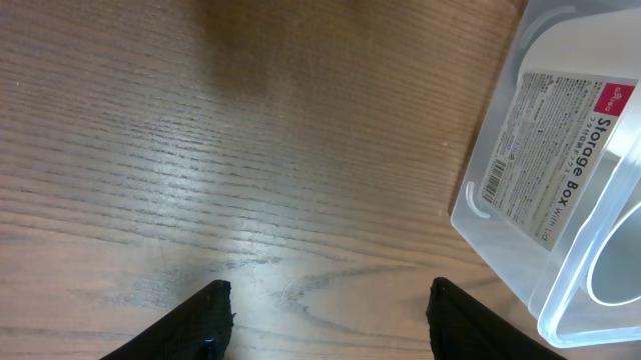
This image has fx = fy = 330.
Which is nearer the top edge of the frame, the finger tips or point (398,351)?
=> the finger tips
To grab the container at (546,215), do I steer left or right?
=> right
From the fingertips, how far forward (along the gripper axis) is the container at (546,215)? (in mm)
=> 51
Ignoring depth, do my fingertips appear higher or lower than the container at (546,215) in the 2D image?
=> lower
